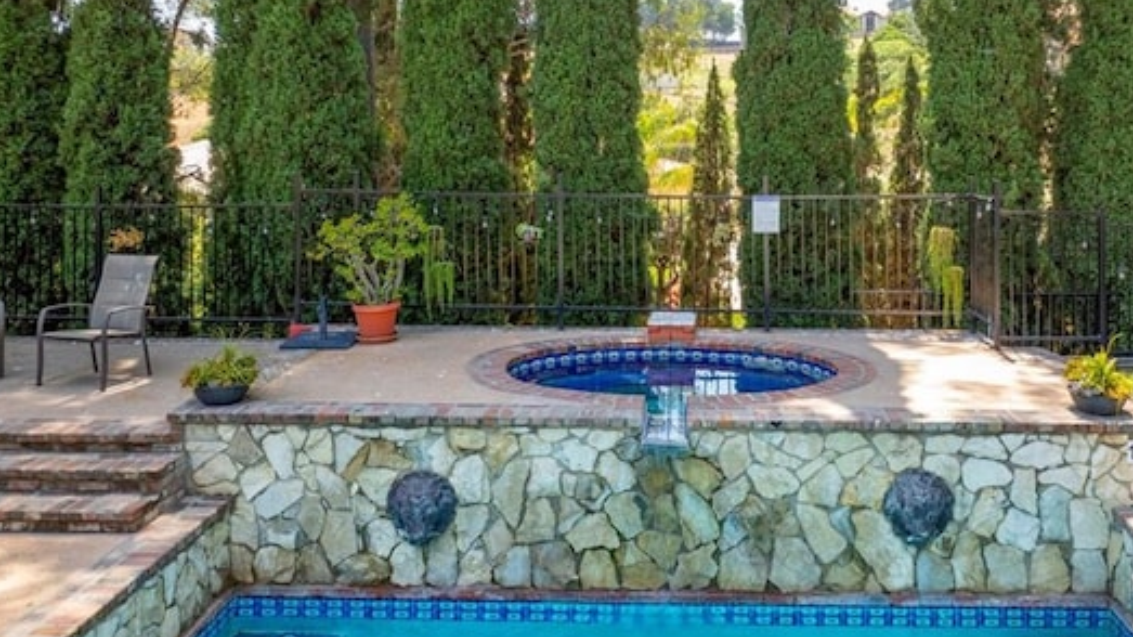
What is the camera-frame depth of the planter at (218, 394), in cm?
575.8
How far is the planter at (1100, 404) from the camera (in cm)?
563.7
